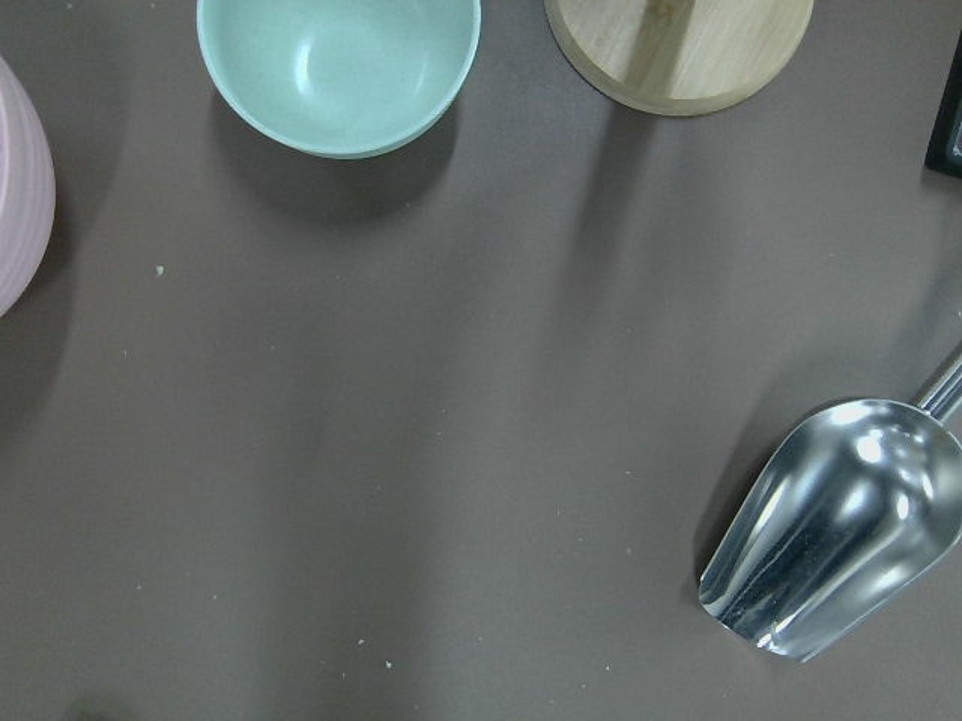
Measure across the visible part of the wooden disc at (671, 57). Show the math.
True span: about 12.1 cm
Edges: (567, 57), (789, 57)
Apparent span = 789 - 567 = 222 px
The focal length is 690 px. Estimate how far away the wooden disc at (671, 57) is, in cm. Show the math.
Depth = focal length * true span / apparent span = 690 * 12.1 / 222 = 37.6 cm
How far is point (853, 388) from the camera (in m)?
0.381
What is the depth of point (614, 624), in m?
0.376
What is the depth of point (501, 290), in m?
0.381
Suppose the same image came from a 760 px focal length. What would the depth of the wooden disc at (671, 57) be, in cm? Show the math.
Depth = focal length * true span / apparent span = 760 * 12.1 / 222 = 41.4 cm
